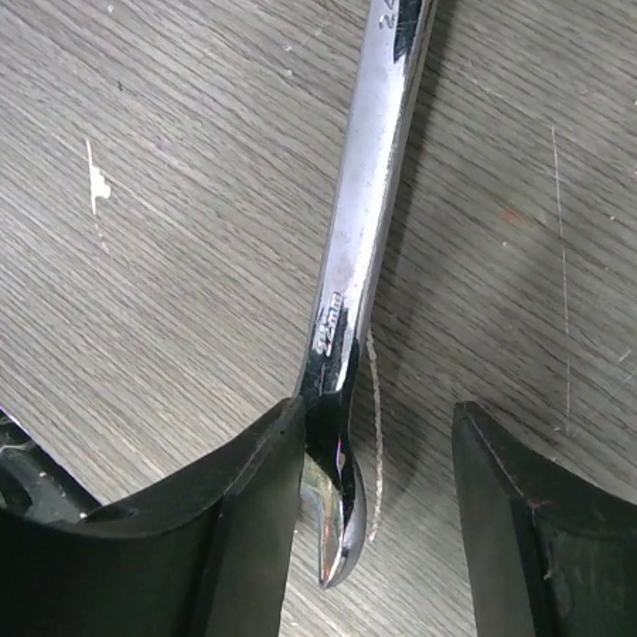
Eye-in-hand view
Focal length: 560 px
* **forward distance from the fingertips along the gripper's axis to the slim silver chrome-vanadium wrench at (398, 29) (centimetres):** 6
